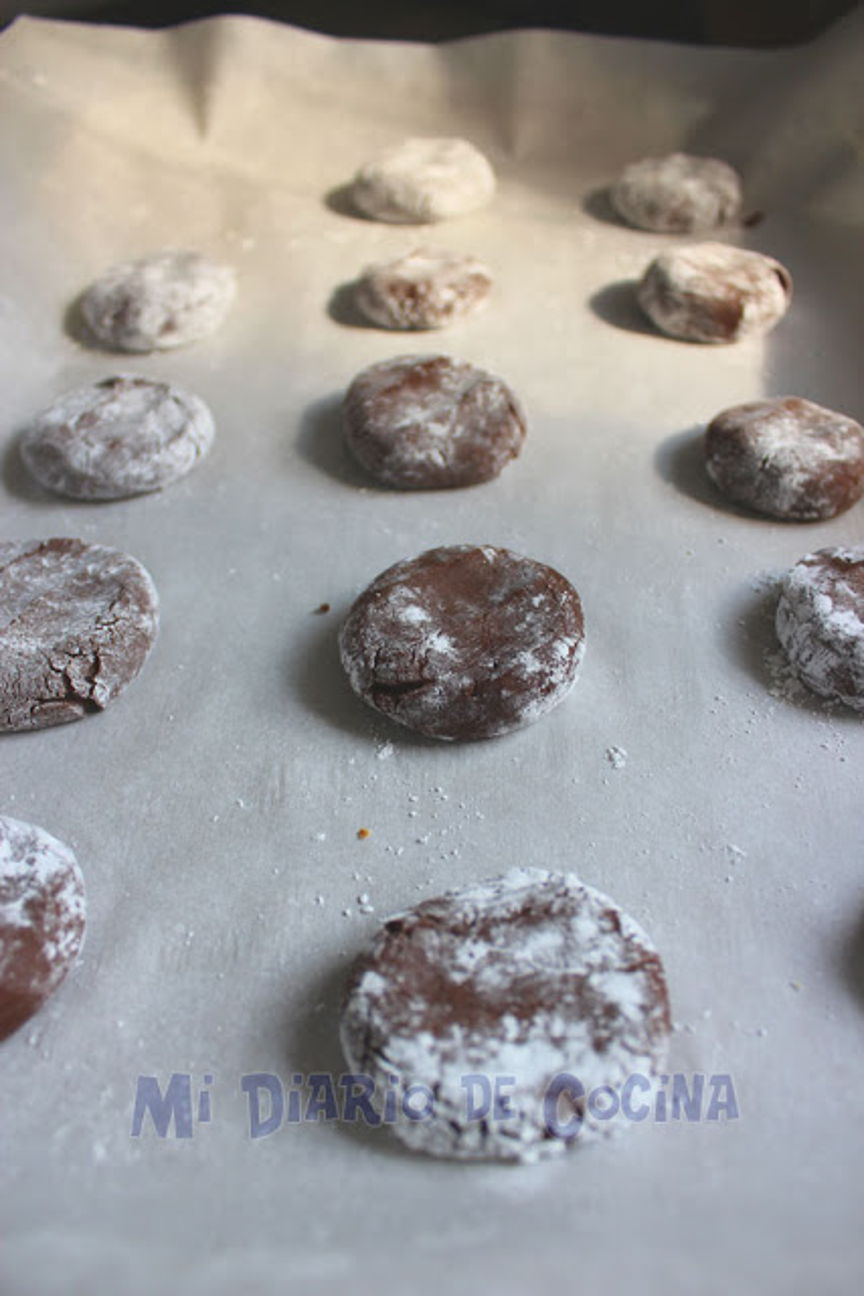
How wide is the round flattened cookie seen at column 508, row 1015 from the gripper's point of view?
1.9 inches.
Guess how far the round flattened cookie seen at column 508, row 1015 is from the lens.
7.2 inches.
